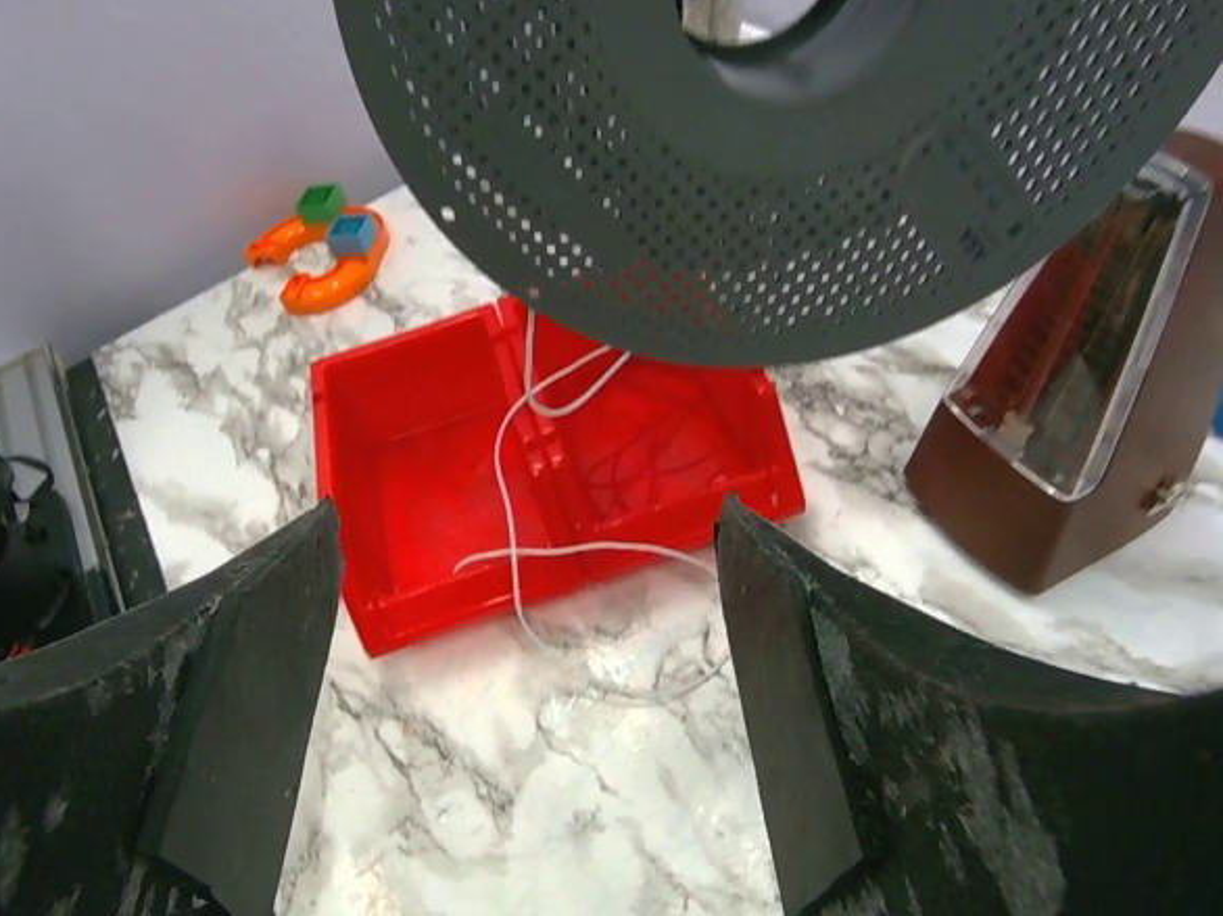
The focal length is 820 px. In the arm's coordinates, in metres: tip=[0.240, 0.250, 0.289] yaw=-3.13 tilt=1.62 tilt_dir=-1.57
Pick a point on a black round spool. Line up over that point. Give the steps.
Black round spool: at (794, 197)
Where the gripper would land: (665, 898)
Gap right in the picture ≈ 0.065 m
Gap up in the picture ≈ 0.087 m
Picture right, in the arm's axes = (cos(yaw), sin(yaw)) = (cos(-3.13), sin(-3.13)) = (-1.000, -0.012)
Picture up, in the arm's axes = (-sin(yaw), cos(yaw)) = (0.012, -1.000)
Move = gap right * picture right + gap up * picture up = 0.065 * (-1.000, -0.012) + 0.087 * (0.012, -1.000) = (-0.064, -0.088) m
New position = tip + move = (0.240, 0.250) + (-0.064, -0.088) = (0.176, 0.162) m
Distance to move = sqrt((-0.064)^2 + (-0.088)^2) = 0.109 m
Already lined up (within 0.02 m)? 0.109 >= 0.02, so no
